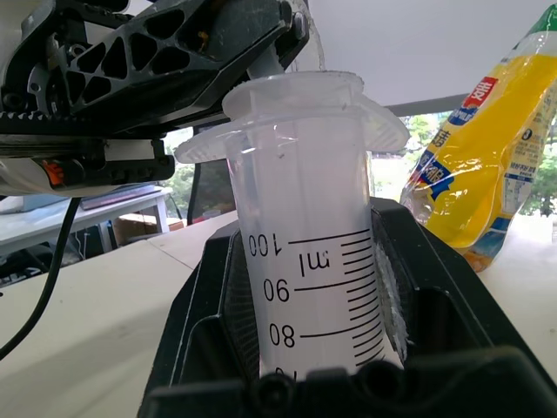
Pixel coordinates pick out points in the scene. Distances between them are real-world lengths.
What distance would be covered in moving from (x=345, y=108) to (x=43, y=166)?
4.01 inches

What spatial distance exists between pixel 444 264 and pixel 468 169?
29.3 cm

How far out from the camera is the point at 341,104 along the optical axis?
0.255ft

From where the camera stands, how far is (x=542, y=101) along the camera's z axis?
0.282m

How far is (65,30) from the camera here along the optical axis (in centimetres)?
9.8

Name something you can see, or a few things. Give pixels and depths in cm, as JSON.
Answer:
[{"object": "syringe", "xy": [308, 235], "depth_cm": 7.6}]

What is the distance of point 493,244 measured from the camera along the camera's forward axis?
0.312 metres

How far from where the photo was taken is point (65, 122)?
9.6cm

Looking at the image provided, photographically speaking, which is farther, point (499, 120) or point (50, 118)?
point (499, 120)

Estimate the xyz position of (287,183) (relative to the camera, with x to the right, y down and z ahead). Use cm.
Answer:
(0.3, -0.6, 7.7)

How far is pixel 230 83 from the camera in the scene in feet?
0.255

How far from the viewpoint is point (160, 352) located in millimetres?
60

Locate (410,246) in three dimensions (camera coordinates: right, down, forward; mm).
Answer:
(27, 8, 69)

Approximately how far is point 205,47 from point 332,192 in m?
0.043

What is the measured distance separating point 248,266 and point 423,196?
306 mm

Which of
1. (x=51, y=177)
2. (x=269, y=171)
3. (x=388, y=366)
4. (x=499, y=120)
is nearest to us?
(x=388, y=366)

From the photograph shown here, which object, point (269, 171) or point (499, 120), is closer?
point (269, 171)

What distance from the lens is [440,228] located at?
1.075 feet
